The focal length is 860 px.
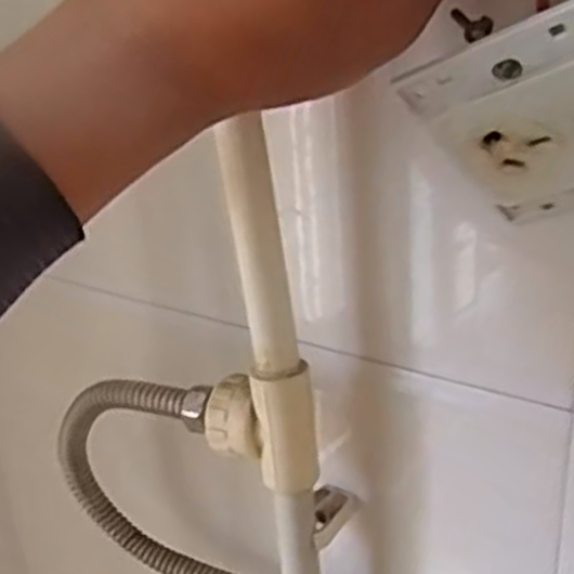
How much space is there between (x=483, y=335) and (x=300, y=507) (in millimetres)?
125

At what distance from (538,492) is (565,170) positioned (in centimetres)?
15.7

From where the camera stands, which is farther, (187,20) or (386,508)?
(386,508)

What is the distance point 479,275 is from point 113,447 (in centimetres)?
27.1

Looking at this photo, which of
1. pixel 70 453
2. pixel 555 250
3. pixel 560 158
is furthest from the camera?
pixel 70 453

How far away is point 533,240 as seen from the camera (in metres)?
0.343

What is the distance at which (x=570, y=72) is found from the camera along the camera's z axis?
267 mm

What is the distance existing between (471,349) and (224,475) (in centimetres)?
21.6

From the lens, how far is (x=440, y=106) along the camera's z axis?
295 millimetres

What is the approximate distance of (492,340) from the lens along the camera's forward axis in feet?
1.218

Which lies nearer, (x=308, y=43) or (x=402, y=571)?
(x=308, y=43)

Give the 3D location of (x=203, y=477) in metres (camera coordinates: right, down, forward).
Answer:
(-0.053, 0.119, 0.532)

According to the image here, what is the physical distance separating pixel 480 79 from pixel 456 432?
7.11 inches

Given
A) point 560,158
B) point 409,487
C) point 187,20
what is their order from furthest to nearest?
point 409,487
point 560,158
point 187,20

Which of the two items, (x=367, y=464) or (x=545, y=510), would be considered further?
(x=367, y=464)

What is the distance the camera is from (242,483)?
20.98 inches

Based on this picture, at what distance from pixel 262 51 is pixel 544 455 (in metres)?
0.218

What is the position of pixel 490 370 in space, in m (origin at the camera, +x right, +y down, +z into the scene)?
(0.091, 0.037, 0.377)

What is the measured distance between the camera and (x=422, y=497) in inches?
16.66

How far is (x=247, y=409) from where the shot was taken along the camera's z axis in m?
0.402

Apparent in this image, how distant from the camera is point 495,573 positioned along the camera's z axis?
40.7cm

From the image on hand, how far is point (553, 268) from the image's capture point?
342mm

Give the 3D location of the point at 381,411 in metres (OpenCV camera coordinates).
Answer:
(0.047, 0.062, 0.421)
